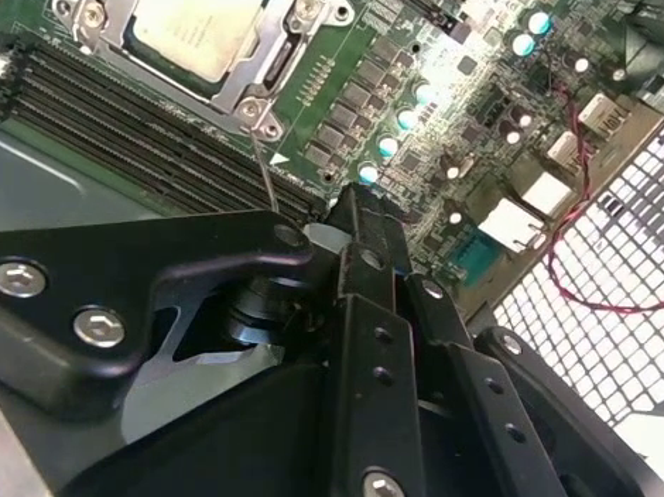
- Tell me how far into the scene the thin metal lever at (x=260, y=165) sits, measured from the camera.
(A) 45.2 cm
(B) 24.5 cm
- B
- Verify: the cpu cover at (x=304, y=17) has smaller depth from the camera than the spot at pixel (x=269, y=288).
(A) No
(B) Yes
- A
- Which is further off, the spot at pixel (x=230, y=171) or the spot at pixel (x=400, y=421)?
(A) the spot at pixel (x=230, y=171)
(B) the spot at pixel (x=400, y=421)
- A
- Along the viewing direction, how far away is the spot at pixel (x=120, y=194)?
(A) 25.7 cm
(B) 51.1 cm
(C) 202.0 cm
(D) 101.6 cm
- A
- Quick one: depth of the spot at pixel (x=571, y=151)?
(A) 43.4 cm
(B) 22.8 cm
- B
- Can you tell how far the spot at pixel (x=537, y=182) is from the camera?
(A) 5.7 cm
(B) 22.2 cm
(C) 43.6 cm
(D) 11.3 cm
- B
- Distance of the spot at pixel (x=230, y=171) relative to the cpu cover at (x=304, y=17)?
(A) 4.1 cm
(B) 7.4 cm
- B
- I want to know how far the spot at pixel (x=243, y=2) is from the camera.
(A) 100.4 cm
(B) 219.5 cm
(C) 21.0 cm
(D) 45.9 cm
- C
